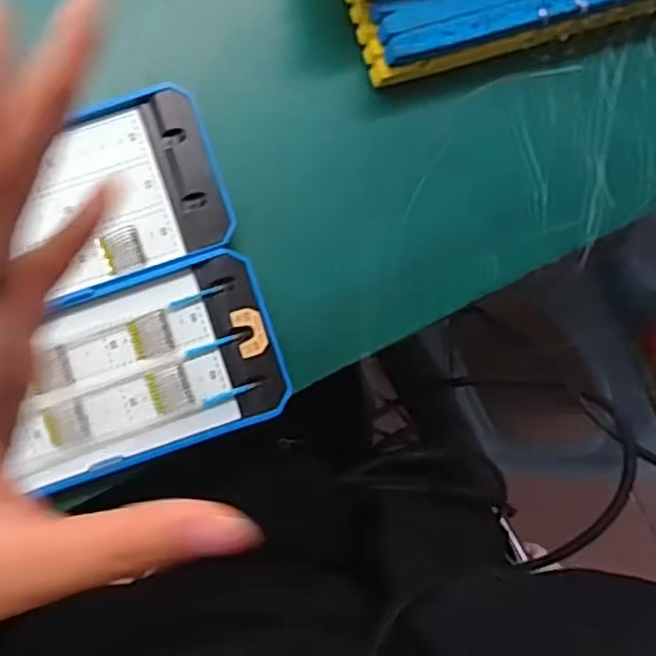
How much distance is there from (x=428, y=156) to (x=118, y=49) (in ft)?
0.57

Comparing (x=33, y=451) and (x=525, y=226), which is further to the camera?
(x=525, y=226)

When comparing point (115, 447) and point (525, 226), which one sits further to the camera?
point (525, 226)

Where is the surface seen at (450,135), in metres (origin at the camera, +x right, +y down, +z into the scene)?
(0.056, -0.099, 0.403)

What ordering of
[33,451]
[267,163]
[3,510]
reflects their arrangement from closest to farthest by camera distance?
[3,510]
[33,451]
[267,163]

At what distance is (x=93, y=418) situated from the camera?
12.97 inches

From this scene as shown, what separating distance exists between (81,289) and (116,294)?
1.9cm

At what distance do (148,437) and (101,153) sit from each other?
147 millimetres

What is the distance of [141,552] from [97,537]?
1.2cm

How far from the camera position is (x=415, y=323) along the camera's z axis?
1.307 ft

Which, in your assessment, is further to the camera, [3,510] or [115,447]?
[115,447]

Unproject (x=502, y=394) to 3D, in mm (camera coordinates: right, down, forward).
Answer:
(224, 98, 1054)

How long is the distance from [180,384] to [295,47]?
0.621 ft

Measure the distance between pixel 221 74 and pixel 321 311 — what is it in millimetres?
137

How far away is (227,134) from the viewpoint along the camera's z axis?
37.9 cm

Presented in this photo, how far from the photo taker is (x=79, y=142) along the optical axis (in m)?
0.34

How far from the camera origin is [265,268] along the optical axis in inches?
15.02

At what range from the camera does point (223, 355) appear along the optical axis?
35.0cm

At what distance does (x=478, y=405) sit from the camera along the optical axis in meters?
1.08

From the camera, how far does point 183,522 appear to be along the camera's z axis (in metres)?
0.16

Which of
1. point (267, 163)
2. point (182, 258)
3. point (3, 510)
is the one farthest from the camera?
point (267, 163)

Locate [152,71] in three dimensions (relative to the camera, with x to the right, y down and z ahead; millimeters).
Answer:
(-96, -135, 367)

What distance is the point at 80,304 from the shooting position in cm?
32.8
